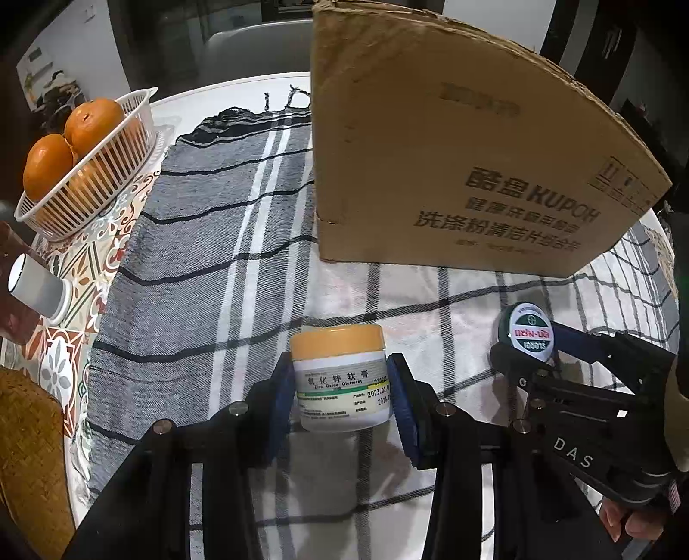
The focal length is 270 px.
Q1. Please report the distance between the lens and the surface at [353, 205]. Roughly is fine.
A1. 12 centimeters.

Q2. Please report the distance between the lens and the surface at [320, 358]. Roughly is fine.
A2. 9 centimeters.

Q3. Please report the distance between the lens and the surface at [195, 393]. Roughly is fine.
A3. 14 centimeters.

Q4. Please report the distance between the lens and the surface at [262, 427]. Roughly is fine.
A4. 7 centimeters.

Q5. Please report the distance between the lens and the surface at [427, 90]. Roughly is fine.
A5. 6 centimeters.

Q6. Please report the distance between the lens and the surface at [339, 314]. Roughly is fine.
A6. 16 centimeters.

